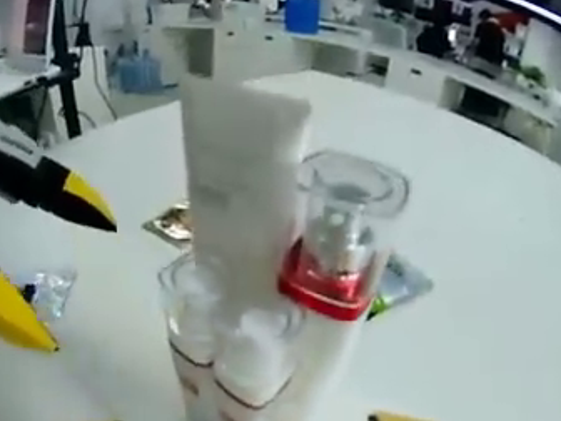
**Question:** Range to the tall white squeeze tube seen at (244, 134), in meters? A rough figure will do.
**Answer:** 0.12 meters

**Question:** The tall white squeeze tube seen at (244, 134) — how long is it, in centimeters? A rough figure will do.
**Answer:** 8 centimeters

